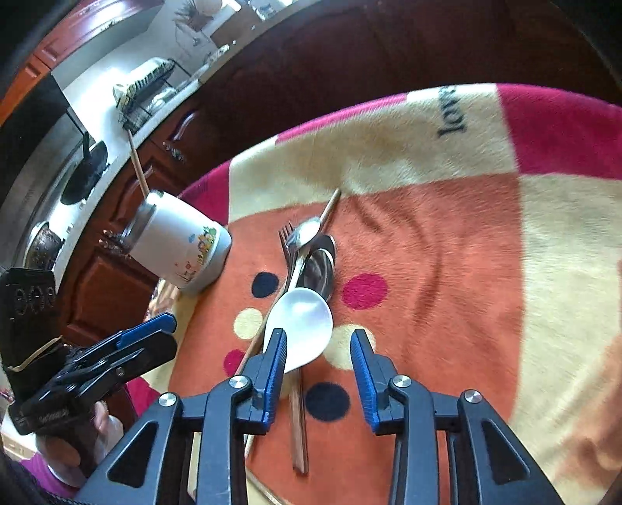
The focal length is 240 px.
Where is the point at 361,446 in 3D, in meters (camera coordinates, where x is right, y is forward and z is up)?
(0.030, 0.120, -0.106)

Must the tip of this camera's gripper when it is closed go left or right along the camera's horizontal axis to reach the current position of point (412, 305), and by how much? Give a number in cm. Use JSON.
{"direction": "right", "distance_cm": 6.3}

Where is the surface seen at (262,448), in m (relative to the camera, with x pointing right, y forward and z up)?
(-0.040, 0.152, -0.138)

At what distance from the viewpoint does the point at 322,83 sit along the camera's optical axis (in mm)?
692

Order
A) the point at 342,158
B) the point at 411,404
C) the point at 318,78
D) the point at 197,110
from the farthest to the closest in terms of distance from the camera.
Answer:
the point at 197,110, the point at 318,78, the point at 342,158, the point at 411,404

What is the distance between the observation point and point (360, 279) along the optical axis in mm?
176

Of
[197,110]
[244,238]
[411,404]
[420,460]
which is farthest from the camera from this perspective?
[197,110]

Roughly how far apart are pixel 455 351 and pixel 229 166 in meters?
0.35

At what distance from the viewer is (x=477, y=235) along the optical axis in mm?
135

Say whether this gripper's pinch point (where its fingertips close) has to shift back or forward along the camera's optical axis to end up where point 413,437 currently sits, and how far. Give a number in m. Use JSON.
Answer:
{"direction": "back", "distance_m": 0.078}

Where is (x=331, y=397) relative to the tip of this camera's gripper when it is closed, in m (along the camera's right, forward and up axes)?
(0.011, 0.018, -0.046)

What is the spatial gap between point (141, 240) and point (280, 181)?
17.5cm

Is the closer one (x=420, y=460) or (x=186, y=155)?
(x=420, y=460)

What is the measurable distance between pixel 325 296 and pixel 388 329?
49 millimetres

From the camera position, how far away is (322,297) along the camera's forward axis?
0.545 ft

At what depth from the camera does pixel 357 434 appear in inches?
4.94

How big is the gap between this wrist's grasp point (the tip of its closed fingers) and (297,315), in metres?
0.04

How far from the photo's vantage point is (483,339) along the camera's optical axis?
10.9 centimetres

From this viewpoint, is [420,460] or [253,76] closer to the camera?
[420,460]

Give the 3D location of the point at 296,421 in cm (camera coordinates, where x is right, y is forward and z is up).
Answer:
(-1.2, 14.6, -10.2)

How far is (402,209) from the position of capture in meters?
0.17

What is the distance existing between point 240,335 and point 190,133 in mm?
994

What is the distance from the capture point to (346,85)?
675 millimetres

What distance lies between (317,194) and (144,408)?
40.2cm

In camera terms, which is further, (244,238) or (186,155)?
(186,155)

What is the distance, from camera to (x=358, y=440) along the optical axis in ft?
0.40

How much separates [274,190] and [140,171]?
18.9 cm
